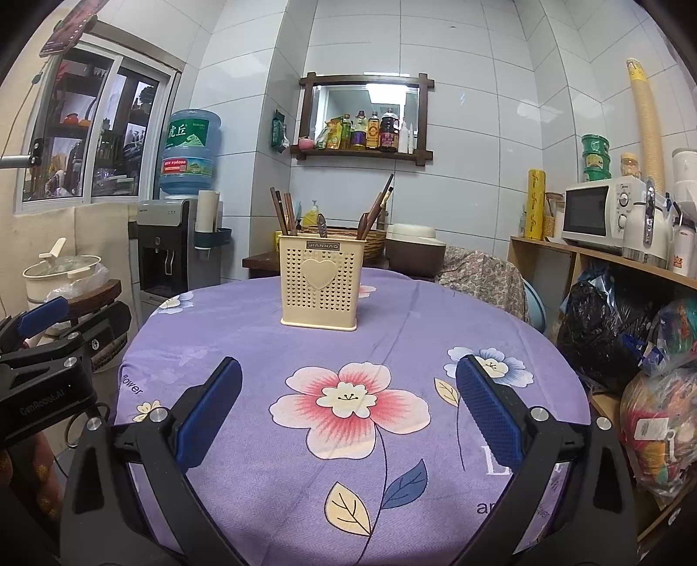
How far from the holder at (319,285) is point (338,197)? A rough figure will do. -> 109 cm
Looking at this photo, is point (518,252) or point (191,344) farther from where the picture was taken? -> point (518,252)
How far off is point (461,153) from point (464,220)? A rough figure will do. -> 38 cm
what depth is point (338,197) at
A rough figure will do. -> 142 cm
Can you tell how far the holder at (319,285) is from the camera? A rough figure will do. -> 44 cm
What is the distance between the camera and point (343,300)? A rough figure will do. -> 44 cm
